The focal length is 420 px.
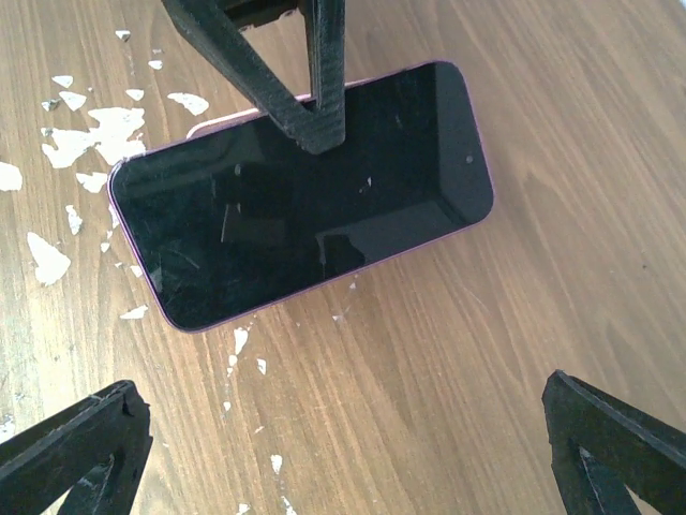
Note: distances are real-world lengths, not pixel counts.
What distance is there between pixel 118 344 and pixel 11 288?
0.07m

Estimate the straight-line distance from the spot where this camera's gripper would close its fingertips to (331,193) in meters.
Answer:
0.09

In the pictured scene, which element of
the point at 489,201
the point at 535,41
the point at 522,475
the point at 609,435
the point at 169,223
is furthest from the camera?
the point at 535,41

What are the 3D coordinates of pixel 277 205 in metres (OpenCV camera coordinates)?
(-0.026, -0.021, 0.162)

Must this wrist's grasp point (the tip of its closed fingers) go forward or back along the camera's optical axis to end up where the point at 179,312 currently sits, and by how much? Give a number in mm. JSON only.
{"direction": "forward", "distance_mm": 63}

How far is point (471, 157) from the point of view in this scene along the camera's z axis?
0.18m

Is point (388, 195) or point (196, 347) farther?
point (196, 347)

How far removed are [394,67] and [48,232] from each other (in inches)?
9.89

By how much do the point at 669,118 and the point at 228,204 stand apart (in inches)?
13.69

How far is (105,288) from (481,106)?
0.28 m

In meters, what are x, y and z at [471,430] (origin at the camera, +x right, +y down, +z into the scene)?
(0.069, 0.094, 0.229)

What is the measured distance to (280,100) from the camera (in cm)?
15.0

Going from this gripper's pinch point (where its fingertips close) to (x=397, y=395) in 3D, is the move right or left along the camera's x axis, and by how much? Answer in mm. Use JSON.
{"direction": "right", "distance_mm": 28}

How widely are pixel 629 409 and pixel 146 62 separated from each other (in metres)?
0.32

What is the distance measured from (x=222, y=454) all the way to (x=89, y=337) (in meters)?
0.09

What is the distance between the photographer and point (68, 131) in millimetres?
259

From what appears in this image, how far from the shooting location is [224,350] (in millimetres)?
228

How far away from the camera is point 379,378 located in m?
0.23

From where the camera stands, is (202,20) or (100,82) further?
(100,82)

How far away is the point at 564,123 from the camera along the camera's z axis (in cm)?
30.7

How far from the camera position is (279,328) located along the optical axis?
0.23 m

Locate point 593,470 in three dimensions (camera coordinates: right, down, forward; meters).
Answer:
(0.049, 0.042, 0.082)

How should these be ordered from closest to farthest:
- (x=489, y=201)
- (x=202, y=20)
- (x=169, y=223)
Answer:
1. (x=202, y=20)
2. (x=169, y=223)
3. (x=489, y=201)

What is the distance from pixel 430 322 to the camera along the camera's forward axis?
0.25m

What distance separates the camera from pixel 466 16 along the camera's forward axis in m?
0.33

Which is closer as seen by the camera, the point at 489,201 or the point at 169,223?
the point at 169,223

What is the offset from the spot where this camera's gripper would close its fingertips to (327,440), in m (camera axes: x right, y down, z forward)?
(-0.010, 0.062, 0.123)
